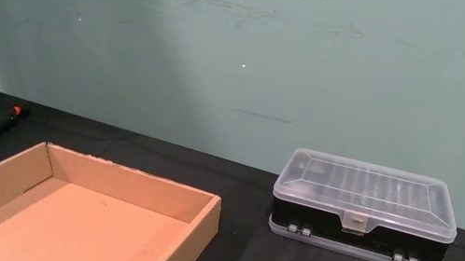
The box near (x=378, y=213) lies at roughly 30.8 centimetres from the camera.
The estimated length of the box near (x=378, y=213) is 15.2 centimetres.
